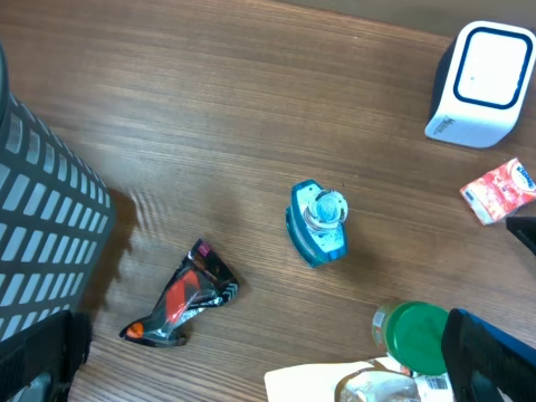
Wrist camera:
1. Always grabbing the leftmost remaining item in view, which of the small blue bottle seen at column 318, row 211 or the green-lidded jar seen at column 410, row 322 gets picked second? Return JSON.
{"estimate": "the green-lidded jar"}
2. If the image is cropped to the columns between its right edge and the small blue bottle seen at column 318, row 211's center, is the green-lidded jar seen at column 410, row 322's center inside the crop? Return JSON.
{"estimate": "yes"}
